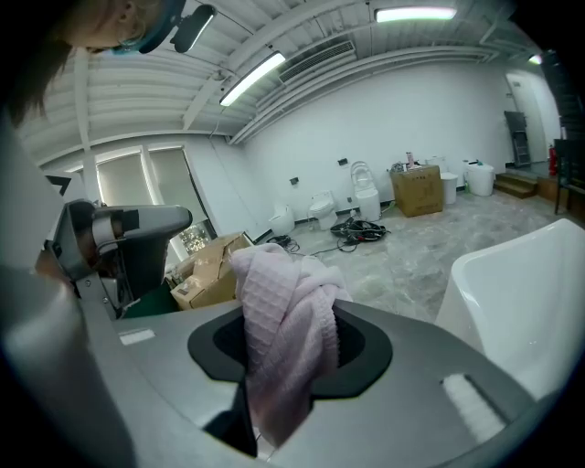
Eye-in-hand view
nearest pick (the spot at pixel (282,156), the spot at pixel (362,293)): spot at pixel (362,293)
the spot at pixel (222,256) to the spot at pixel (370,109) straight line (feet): 10.2
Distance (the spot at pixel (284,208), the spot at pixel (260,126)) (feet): 6.5
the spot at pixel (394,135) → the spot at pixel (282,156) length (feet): 7.4
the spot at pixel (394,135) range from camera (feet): 5.9
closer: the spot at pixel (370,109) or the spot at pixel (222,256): spot at pixel (222,256)
